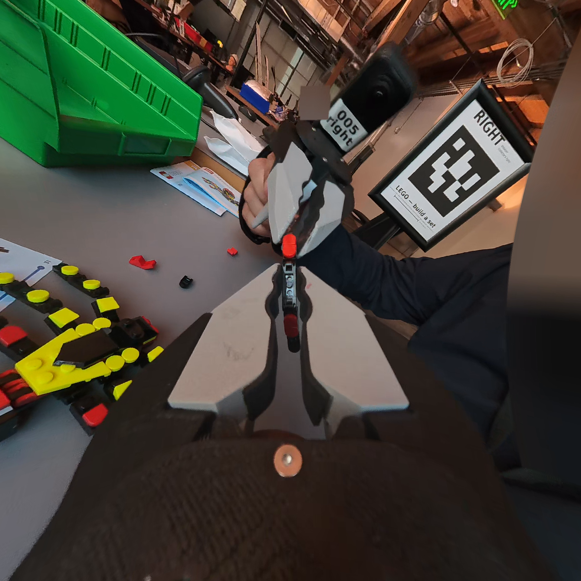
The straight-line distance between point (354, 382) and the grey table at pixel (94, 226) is 24 cm.
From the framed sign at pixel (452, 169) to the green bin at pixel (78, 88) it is 76 cm.
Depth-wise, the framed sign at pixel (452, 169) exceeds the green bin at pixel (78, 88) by 26 cm.
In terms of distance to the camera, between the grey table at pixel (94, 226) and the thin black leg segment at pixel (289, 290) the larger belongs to the grey table.
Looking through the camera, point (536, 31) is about 265 cm away.
